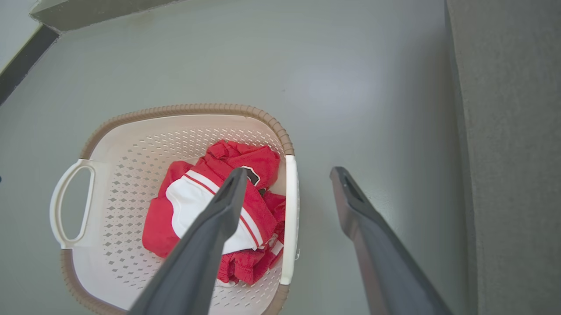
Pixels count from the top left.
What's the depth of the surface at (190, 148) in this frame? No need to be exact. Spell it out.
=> Three hundred sixty-three millimetres
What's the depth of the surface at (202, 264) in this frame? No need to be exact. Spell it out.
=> Sixty-five millimetres
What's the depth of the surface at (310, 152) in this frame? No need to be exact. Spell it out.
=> Three hundred sixty-two millimetres
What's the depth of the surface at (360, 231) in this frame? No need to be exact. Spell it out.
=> Seventy-six millimetres
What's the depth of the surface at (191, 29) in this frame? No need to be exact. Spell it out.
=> Five hundred nine millimetres
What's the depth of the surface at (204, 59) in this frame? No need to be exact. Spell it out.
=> Four hundred seventy-six millimetres
